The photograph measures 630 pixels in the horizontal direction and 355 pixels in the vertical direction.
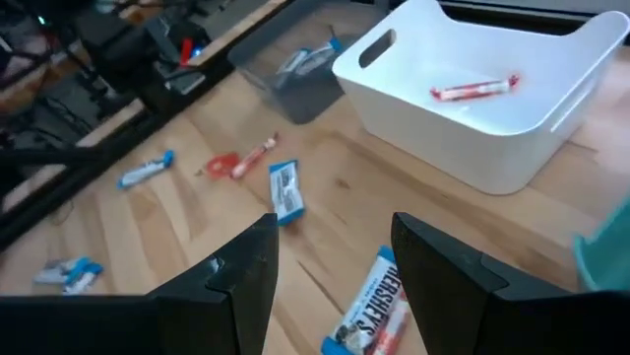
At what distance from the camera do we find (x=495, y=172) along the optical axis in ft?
0.76

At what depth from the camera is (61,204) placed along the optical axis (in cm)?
52.5

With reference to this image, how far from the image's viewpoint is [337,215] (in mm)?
306

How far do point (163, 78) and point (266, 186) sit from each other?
0.32m

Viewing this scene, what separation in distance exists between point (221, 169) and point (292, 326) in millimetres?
230

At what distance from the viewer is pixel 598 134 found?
10.12 inches

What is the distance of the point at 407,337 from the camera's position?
0.22 metres

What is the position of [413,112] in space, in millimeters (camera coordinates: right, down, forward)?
(79, -49, 251)

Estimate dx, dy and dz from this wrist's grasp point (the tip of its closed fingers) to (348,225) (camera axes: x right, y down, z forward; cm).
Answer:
(2.2, 2.7, 18.5)

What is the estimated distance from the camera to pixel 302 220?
0.32 m

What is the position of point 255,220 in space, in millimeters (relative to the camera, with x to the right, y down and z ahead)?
(-61, 47, 342)

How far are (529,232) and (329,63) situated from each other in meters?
0.26

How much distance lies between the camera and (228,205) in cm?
37.0

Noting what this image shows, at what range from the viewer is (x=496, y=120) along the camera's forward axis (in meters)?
0.30

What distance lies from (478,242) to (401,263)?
17.5 cm

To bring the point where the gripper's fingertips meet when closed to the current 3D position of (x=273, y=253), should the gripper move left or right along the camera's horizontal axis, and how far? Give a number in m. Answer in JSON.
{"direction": "left", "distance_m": 0.022}

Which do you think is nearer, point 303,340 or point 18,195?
point 303,340

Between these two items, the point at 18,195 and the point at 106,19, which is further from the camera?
the point at 18,195

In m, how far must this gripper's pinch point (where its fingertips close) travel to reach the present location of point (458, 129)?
0.15

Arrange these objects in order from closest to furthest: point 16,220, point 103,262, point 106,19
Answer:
point 103,262 < point 106,19 < point 16,220

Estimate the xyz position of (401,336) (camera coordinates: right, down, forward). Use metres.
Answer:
(0.061, 0.112, 0.223)

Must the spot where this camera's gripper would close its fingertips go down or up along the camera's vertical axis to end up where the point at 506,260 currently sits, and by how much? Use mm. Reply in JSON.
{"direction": "down", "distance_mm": 42}

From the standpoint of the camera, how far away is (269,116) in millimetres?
451

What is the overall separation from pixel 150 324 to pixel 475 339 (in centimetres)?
6.1

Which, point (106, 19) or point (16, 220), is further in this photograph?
point (16, 220)

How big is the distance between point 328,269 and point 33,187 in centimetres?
61.5

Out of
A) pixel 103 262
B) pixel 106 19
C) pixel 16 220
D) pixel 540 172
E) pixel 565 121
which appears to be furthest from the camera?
pixel 16 220
